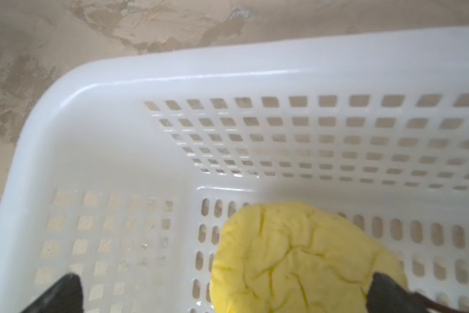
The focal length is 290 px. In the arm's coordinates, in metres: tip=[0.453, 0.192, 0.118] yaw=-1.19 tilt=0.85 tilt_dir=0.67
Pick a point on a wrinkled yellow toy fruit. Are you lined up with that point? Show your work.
Wrinkled yellow toy fruit: at (301, 277)
Going straight down, the gripper lands at: (251, 277)
Offset right in the picture ≈ 0.022 m
Offset up in the picture ≈ 0.000 m
Picture right, in the arm's axes = (cos(yaw), sin(yaw)) = (cos(-1.19), sin(-1.19)) = (0.372, -0.928)
Picture up, in the arm's axes = (-sin(yaw), cos(yaw)) = (0.928, 0.372)
Move = offset right · picture right + offset up · picture up = 0.022 · (0.372, -0.928) + 0.000 · (0.928, 0.372) = (0.008, -0.020) m
New position = tip + move = (0.453, 0.192) + (0.008, -0.020) = (0.461, 0.172) m
Distance to move = √(0.008² + (-0.020)²) = 0.022 m
Lined up (within 0.02 m)? 0.022 ≥ 0.02, so no
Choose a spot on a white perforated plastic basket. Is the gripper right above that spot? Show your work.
White perforated plastic basket: at (102, 88)
Going straight down, the gripper lands at: (251, 277)
Offset right in the picture ≈ -0.049 m
Offset up in the picture ≈ 0.071 m
Picture right, in the arm's axes = (cos(yaw), sin(yaw)) = (cos(-1.19), sin(-1.19)) = (0.372, -0.928)
Picture up, in the arm's axes = (-sin(yaw), cos(yaw)) = (0.928, 0.372)
Move = offset right · picture right + offset up · picture up = -0.049 · (0.372, -0.928) + 0.071 · (0.928, 0.372) = (0.048, 0.072) m
New position = tip + move = (0.453, 0.192) + (0.048, 0.072) = (0.501, 0.264) m
Distance to move = √(0.048² + 0.072²) = 0.087 m
Lined up (within 0.02 m)? 0.087 ≥ 0.02, so no
